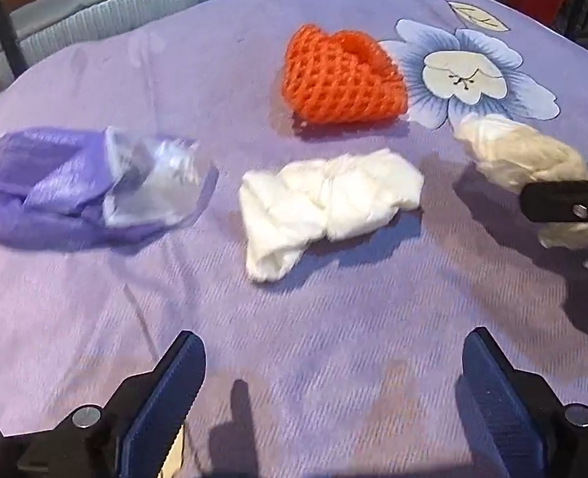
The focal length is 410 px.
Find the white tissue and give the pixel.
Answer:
[328,207]

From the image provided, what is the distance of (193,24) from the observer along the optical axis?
31.5 centimetres

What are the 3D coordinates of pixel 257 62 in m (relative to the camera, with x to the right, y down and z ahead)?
(-0.030, -0.132, 0.286)

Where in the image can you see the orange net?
(341, 84)

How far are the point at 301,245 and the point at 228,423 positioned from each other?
0.265ft

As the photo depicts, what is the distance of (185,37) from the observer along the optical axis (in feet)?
1.008

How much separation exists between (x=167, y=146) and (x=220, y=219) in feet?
0.181

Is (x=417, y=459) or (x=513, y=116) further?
(x=513, y=116)

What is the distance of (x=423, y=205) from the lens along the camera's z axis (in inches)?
8.24

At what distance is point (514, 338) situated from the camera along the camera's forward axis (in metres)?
0.156

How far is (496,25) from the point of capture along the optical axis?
30.0 centimetres

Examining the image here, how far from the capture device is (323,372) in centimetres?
15.9

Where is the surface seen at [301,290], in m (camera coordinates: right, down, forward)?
(0.003, 0.023, 0.184)

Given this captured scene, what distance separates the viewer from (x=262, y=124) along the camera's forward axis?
256 mm

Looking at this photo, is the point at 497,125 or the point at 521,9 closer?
the point at 497,125

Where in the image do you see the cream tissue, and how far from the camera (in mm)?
(521, 151), 160 mm

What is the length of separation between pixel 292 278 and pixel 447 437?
0.098m

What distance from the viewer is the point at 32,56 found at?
3.163 ft

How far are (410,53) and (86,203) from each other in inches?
9.87
